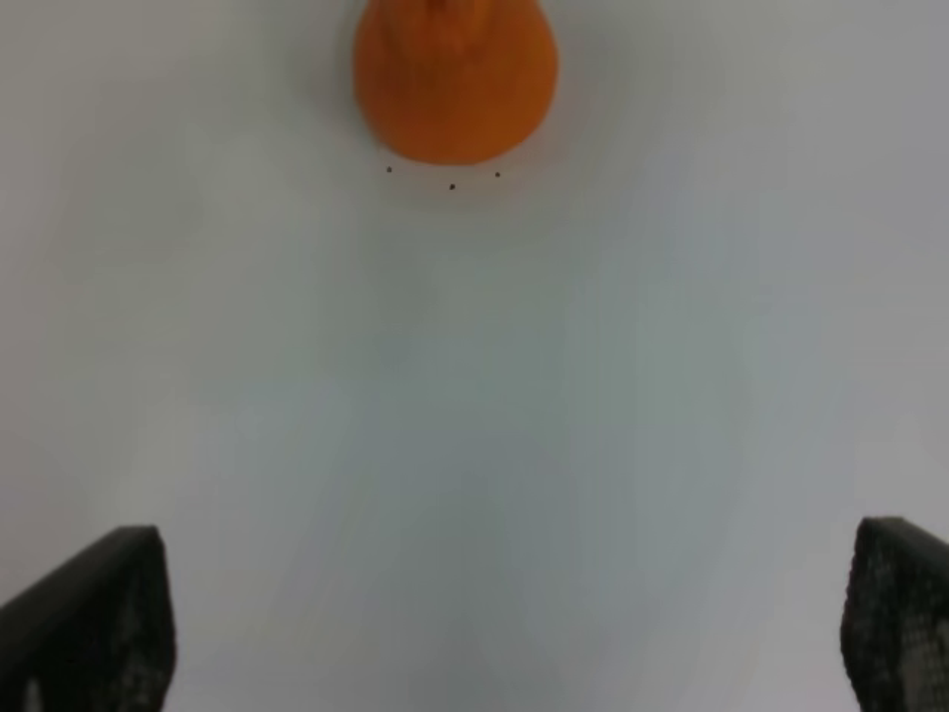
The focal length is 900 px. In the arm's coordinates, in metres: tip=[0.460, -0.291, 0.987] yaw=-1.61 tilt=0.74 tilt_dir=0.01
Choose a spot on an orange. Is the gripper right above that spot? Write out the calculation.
Orange: pixel (452, 74)
Where the gripper would land: (491, 644)
Offset right in the picture ≈ -0.012 m
Offset up in the picture ≈ 0.208 m
Picture right, in the arm's axes = (cos(yaw), sin(yaw)) = (cos(-1.61), sin(-1.61)) = (-0.039, -0.999)
Picture up, in the arm's axes = (-sin(yaw), cos(yaw)) = (0.999, -0.039)
Move = offset right × picture right + offset up × picture up = -0.012 × (-0.039, -0.999) + 0.208 × (0.999, -0.039) = (0.208, 0.004) m
New position = tip + move = (0.460, -0.291) + (0.208, 0.004) = (0.668, -0.287) m
Distance to move = √(0.208² + 0.004²) = 0.208 m
Lined up (within 0.02 m)? 0.208 ≥ 0.02, so no
